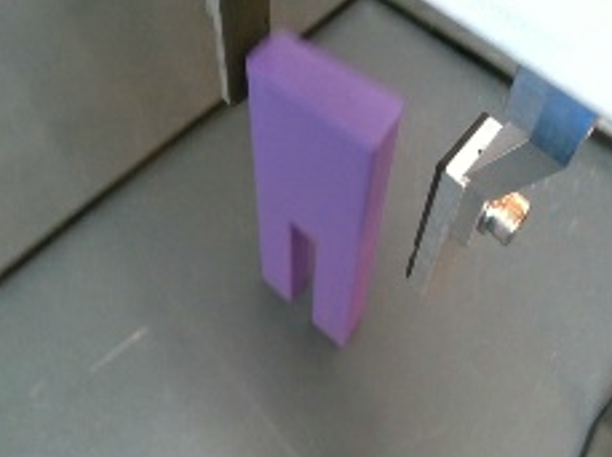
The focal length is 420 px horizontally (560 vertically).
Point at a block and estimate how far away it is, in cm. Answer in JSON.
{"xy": [324, 134], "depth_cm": 13.8}
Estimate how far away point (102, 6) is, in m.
0.235
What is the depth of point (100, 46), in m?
0.235
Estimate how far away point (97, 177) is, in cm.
23.8
